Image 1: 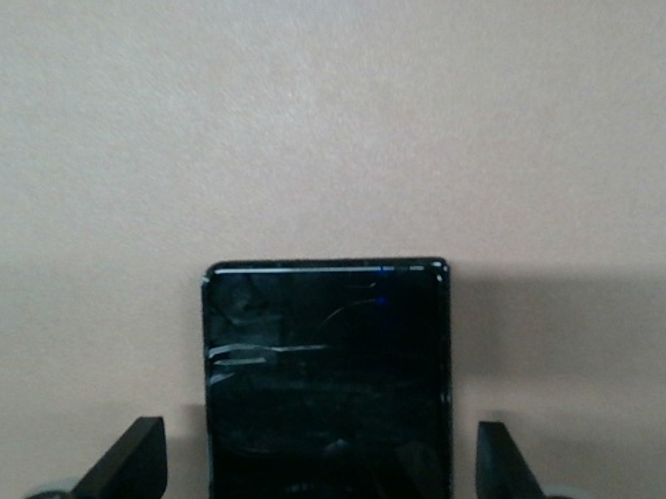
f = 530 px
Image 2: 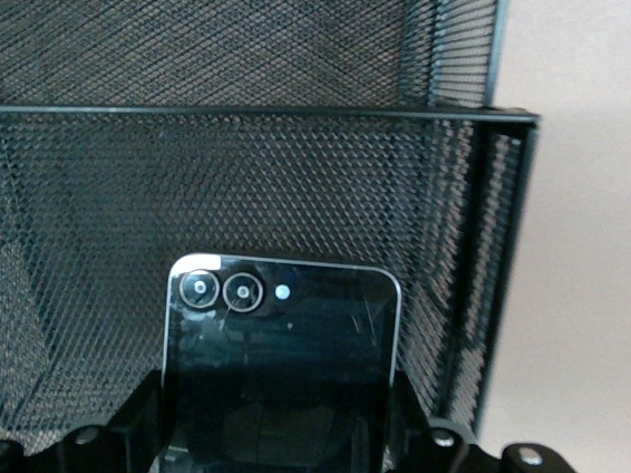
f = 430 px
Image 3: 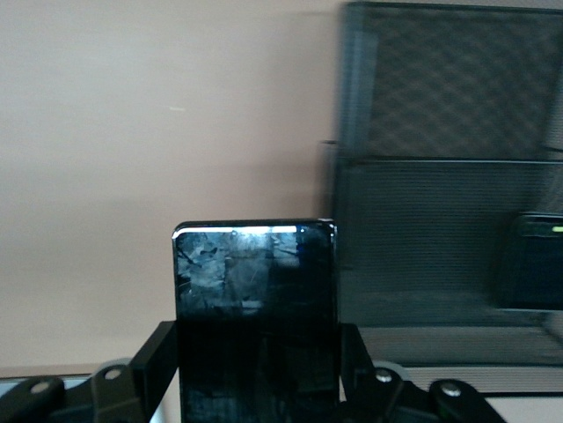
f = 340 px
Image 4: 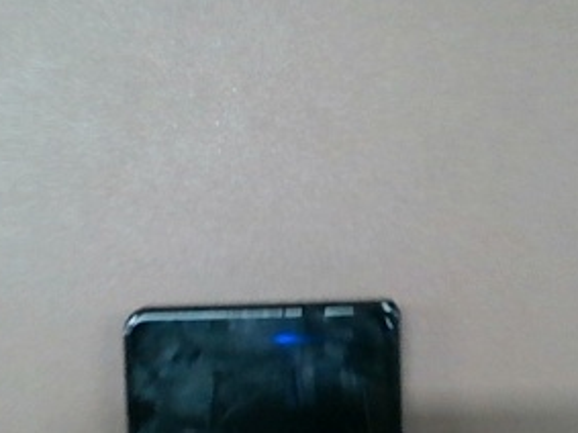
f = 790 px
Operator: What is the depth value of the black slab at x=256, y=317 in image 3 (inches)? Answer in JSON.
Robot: {"answer_in": 5.6}
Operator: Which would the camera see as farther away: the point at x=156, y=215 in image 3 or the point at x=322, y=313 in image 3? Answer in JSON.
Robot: {"answer": "point at x=156, y=215 in image 3"}
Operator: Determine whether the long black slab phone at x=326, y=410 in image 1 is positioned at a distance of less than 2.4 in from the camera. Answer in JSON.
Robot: {"answer": false}
